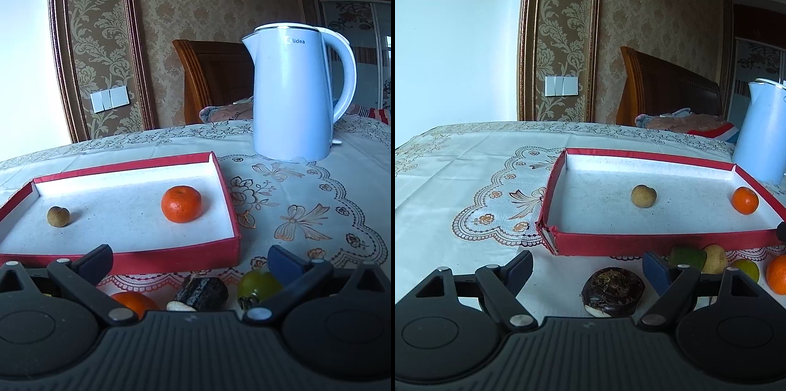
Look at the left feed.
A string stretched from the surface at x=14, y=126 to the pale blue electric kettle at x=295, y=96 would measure 101.5 centimetres.
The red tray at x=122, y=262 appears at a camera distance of 18.1 centimetres.
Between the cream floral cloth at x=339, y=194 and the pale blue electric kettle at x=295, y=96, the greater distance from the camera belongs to the pale blue electric kettle.
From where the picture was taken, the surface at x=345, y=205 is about 23.9 centimetres away.
